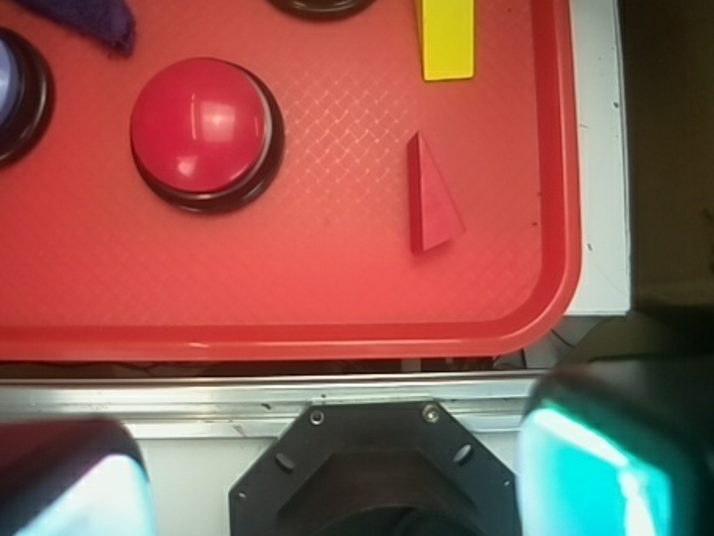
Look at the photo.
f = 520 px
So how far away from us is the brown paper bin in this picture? No brown paper bin in this image
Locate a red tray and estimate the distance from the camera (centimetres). (18, 277), 29.4 centimeters
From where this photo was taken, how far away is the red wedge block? Approximately 28.2 centimeters
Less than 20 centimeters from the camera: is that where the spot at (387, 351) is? No
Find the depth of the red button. Approximately 27.5 centimeters
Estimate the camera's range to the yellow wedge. Approximately 29.8 centimeters
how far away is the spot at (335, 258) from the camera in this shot Approximately 30.7 centimeters
